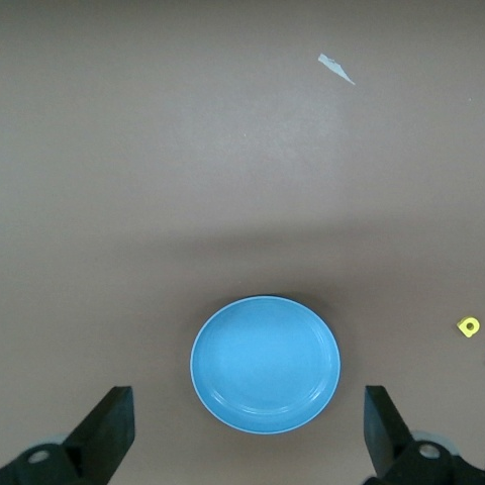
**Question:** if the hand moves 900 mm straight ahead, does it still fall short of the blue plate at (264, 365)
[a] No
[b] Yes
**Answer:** a

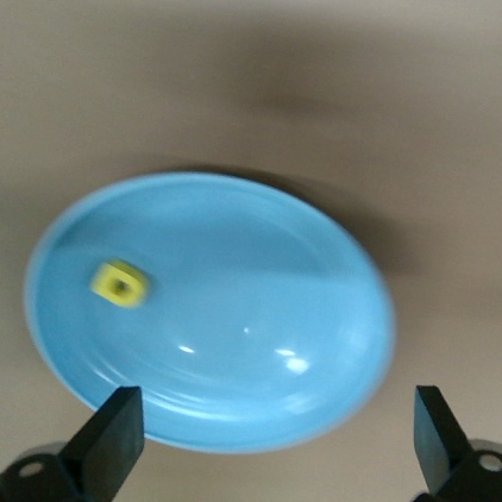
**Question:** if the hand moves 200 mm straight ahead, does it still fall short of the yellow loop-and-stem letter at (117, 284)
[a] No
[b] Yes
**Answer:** a

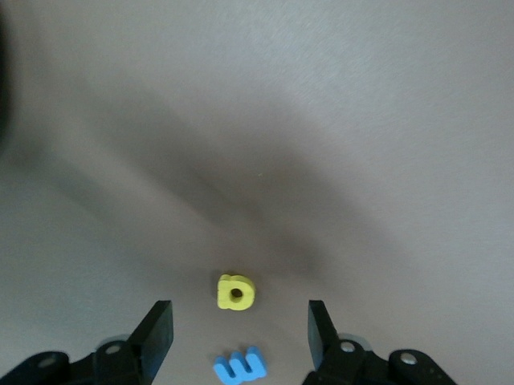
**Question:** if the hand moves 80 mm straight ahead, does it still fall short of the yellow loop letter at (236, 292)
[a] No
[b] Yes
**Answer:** a

